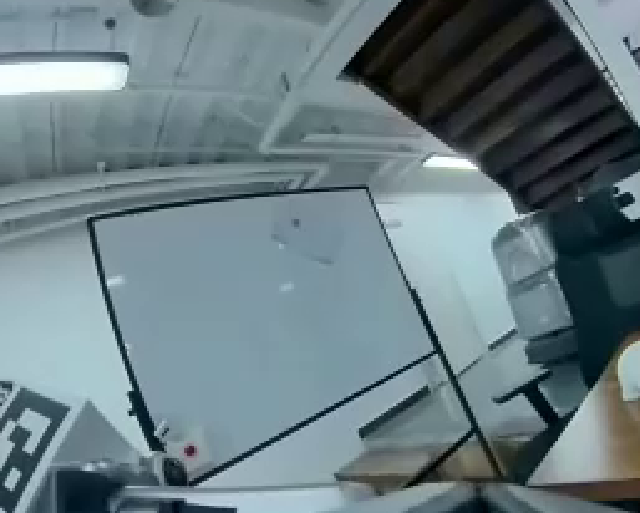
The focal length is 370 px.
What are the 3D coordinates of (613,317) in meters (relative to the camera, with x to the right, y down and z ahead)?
(0.910, 0.186, 0.928)

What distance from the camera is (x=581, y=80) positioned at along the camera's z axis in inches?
82.60

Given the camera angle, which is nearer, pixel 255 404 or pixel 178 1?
pixel 255 404

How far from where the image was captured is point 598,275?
98.8cm

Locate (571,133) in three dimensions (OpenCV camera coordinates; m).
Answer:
(1.928, -1.078, 2.519)

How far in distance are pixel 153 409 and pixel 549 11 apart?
2.760 metres

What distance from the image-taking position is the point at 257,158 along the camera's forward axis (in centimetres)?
343.9

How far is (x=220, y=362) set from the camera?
4.245 feet

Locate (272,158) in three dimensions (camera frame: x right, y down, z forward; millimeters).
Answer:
(-421, -831, 3382)

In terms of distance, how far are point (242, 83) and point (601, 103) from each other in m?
2.562

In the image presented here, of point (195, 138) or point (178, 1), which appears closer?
point (178, 1)

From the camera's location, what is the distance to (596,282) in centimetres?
100.3

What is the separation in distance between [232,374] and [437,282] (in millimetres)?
3113

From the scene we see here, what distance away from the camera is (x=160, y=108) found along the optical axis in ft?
8.596

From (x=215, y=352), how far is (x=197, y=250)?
366mm

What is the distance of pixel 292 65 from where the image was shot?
2616 millimetres

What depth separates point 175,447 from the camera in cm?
110.6

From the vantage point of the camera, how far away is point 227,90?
2.632 metres

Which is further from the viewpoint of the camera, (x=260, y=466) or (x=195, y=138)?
(x=195, y=138)

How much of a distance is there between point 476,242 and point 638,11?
4591 millimetres

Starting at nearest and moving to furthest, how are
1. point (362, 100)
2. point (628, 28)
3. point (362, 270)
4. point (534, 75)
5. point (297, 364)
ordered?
point (297, 364), point (362, 270), point (534, 75), point (362, 100), point (628, 28)

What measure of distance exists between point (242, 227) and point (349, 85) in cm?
163.8

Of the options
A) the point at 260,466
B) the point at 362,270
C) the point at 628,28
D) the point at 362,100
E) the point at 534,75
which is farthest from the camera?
the point at 628,28
